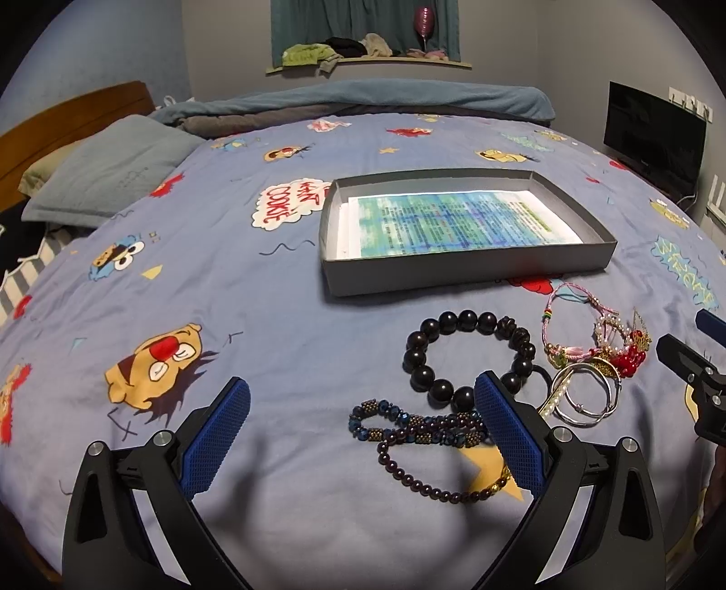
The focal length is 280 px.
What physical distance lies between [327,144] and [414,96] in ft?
2.015

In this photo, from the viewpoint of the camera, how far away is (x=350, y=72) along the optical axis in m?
1.625

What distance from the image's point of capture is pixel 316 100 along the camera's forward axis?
0.885 m

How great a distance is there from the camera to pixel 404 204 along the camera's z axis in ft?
1.103

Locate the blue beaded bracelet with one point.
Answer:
[418,429]

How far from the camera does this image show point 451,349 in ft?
0.595

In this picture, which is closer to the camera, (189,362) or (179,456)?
(179,456)

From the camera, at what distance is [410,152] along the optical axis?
518mm

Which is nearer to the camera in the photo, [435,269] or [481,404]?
[481,404]

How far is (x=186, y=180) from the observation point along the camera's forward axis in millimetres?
510

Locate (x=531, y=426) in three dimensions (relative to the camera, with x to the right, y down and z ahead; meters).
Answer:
(0.051, 0.039, 0.068)

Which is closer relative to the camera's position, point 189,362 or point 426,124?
point 189,362

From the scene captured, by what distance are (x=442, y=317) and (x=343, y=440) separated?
107 millimetres

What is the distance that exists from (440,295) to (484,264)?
4.4 cm

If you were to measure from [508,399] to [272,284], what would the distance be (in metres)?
0.215

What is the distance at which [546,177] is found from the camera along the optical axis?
409mm

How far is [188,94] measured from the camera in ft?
4.619

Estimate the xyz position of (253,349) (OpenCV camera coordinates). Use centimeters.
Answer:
(-8.0, 3.6, 19.2)
